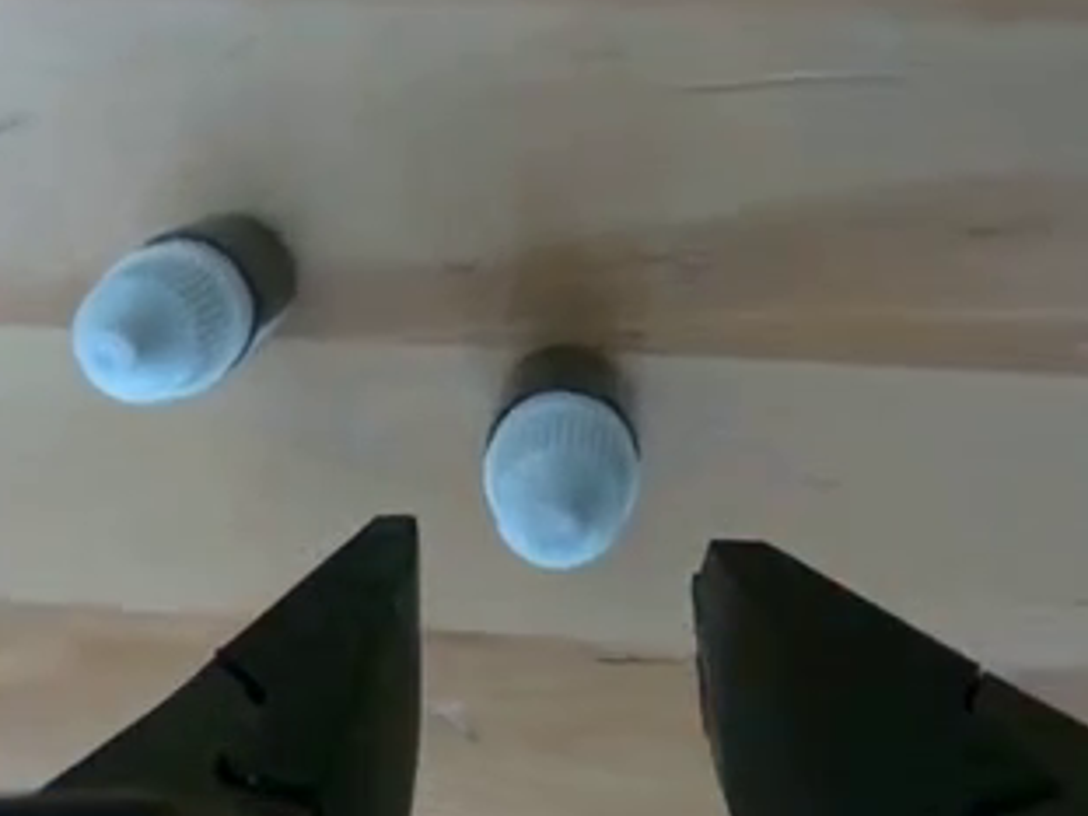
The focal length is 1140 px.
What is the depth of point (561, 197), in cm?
15.5
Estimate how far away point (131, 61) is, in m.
0.154
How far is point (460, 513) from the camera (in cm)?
16.7
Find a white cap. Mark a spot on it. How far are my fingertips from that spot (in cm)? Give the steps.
Where the fingertips would meet: pixel (573, 573), depth ≈ 11.0 cm
White cap: pixel (564, 446), depth ≈ 12.5 cm
Forward = object depth - fingertip depth = 12.5 - 11.0 = 1.5 cm
Right of the fingertips ≈ 0.1 cm
Down from the fingertips ≈ -1.1 cm
Straight-line distance = √(forward² + right² + down²) = √(1.5² + 0.1² + (-1.1)²) = 1.9 cm
